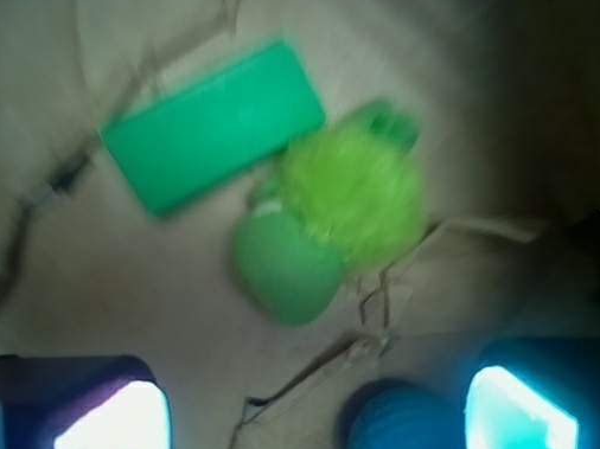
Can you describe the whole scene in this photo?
A blurry, dim view looks down on a creased, brownish surface holding a few green objects: a rectangular block, a fuzzy lime thing and a smooth rounded one. A blue rounded object is partly in view at the bottom, and dark gripper fingers with brightly glowing tips show in the lower corners.

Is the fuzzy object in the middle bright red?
No, it's lime green.

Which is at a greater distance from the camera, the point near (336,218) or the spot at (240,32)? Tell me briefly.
My answer is the spot at (240,32).

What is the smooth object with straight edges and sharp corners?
It is a green rectangular block.

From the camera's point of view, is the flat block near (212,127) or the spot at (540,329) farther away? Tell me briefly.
It's the spot at (540,329).

